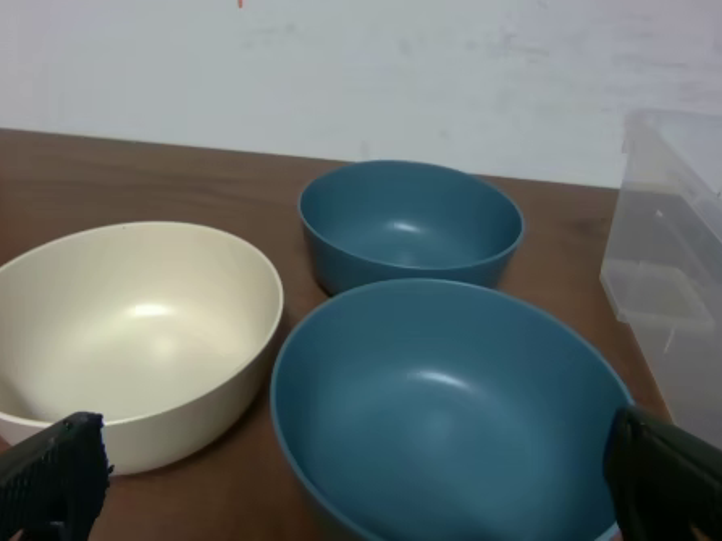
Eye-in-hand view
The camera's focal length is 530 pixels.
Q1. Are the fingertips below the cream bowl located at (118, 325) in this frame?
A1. yes

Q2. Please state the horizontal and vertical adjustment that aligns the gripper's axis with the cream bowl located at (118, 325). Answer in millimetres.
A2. 153 millimetres left; 128 millimetres down

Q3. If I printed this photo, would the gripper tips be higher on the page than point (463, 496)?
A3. yes

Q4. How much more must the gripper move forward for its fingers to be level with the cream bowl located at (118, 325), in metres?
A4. 0.223 metres

